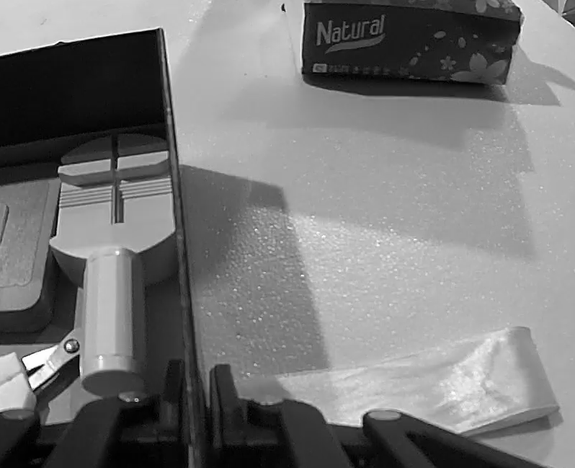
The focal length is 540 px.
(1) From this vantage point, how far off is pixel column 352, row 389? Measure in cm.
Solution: 16.6 cm
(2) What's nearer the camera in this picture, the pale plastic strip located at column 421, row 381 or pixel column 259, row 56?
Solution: the pale plastic strip located at column 421, row 381
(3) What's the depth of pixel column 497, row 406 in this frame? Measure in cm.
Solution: 15.6 cm
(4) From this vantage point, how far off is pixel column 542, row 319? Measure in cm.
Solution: 18.7 cm
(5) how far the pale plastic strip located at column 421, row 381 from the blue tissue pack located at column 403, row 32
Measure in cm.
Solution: 16.7 cm
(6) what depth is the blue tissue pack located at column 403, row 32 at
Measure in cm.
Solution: 24.8 cm
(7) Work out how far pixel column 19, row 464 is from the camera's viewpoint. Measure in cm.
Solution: 6.8 cm
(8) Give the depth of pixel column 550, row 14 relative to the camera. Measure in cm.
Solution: 35.3 cm
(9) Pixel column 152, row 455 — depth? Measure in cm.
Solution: 8.2 cm
